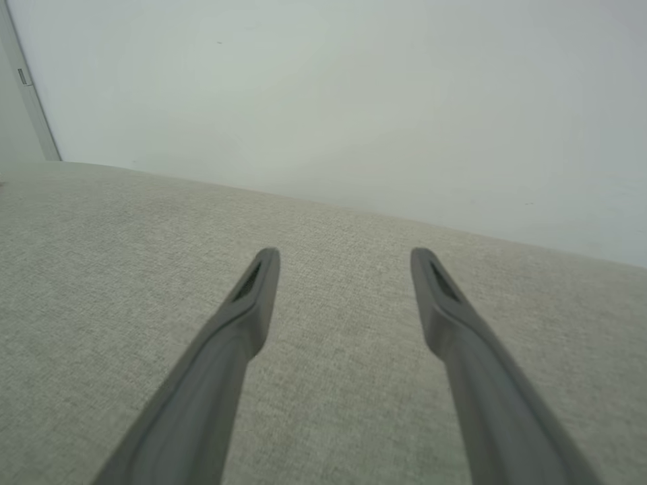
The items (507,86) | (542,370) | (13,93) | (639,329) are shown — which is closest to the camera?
(542,370)

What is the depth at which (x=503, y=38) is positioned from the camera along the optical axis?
36.8cm

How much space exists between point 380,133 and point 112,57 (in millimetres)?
546

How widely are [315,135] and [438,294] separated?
47.8 cm

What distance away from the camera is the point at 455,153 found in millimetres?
446

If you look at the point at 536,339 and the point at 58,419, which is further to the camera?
the point at 536,339

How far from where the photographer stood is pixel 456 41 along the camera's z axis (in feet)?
1.278

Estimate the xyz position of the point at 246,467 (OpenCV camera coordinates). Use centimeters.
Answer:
(-2.9, 8.3, 12.2)

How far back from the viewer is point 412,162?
18.76 inches

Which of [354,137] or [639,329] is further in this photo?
[354,137]

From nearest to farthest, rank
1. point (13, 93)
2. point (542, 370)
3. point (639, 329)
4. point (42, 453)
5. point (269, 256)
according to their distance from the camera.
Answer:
point (269, 256), point (42, 453), point (542, 370), point (639, 329), point (13, 93)

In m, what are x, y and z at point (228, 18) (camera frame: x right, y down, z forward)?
(-0.145, -0.344, 0.499)

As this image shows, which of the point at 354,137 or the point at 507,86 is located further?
the point at 354,137

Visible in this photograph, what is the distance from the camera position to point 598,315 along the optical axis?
195 mm

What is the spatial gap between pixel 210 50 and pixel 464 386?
0.619 metres

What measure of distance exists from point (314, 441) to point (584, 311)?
7.34 inches

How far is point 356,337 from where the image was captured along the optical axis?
0.176m

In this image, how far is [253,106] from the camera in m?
0.547

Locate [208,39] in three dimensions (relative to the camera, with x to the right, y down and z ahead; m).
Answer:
(-0.186, -0.329, 0.530)

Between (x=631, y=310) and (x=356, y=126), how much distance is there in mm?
394

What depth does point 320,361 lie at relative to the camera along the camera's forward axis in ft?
0.532

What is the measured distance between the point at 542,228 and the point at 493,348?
460 millimetres

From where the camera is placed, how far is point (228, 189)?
15.84 inches
